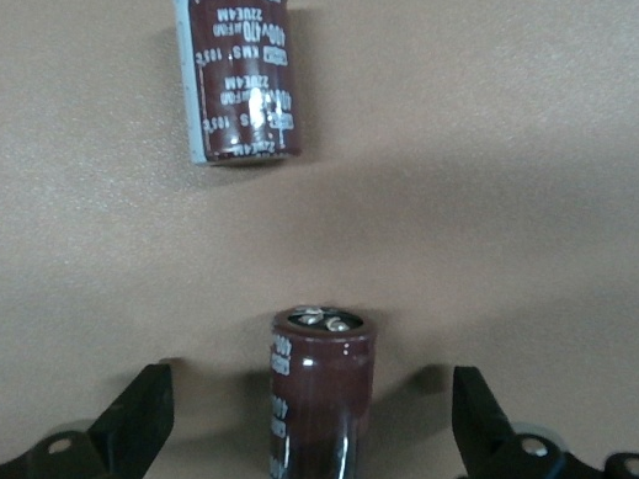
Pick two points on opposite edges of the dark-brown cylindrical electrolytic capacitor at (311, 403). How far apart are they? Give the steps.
Physical size ~ 2.6 cm
Opposite edges: (272, 403), (369, 404)
Size in pixels = sqrt((369 - 272)**2 + (404 - 403)**2) = 97 px
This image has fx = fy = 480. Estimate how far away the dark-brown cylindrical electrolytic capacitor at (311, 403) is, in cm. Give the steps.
Distance from the camera = focal length * physical size / size in pixels = 480 * 2.6 / 97 = 12.9 cm
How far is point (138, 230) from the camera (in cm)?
14.5
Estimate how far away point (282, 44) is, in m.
0.122
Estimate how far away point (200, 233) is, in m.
0.146
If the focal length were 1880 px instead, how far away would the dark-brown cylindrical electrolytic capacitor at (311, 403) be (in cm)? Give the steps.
Distance from the camera = focal length * physical size / size in pixels = 1880 * 2.6 / 97 = 50.4 cm
